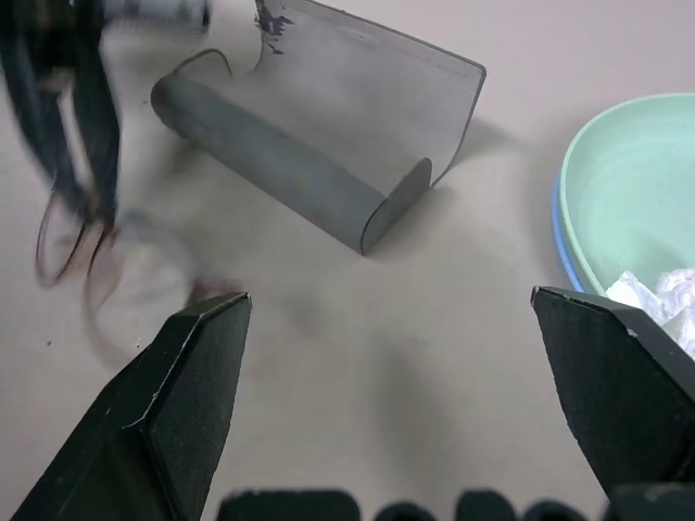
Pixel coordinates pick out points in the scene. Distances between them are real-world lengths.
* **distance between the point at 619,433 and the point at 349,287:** 9.9 cm
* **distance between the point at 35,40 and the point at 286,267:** 11.0 cm
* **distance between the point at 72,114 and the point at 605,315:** 16.8 cm
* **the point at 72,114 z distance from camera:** 14.6 cm
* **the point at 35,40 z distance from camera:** 13.6 cm
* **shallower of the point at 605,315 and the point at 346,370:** The point at 605,315
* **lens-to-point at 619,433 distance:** 7.2 cm
